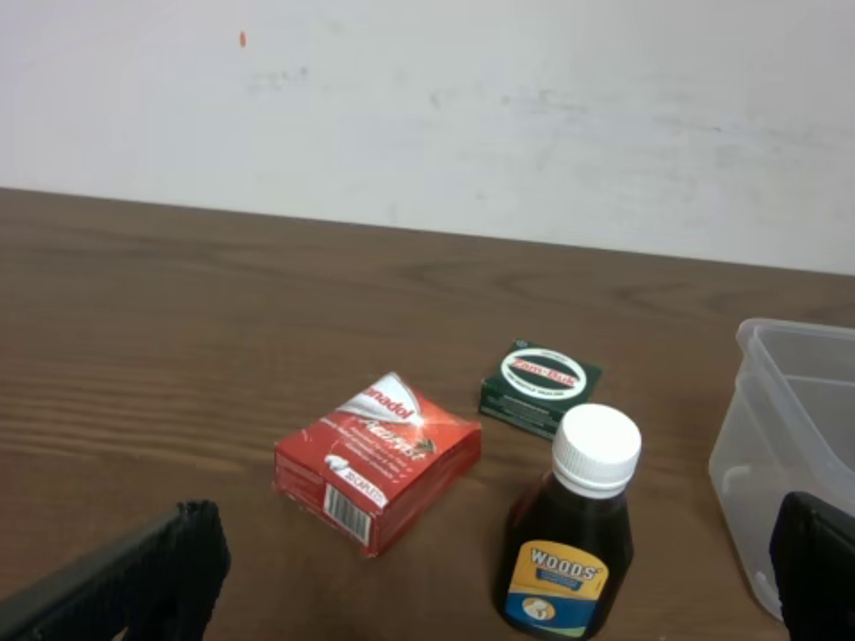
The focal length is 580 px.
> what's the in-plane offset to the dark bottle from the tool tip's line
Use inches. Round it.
right by 1 inch and down by 4 inches
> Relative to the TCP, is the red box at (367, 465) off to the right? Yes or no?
no
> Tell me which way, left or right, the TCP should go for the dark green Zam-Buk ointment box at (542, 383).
right
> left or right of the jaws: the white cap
right
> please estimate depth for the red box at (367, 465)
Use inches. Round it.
11 inches
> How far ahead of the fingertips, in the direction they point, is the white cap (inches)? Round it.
4 inches
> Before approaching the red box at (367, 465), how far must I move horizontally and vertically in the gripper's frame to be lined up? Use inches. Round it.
left by 2 inches, down by 4 inches
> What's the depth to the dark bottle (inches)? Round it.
9 inches
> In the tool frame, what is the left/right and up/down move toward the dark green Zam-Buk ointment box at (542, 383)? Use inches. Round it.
right by 1 inch, down by 5 inches
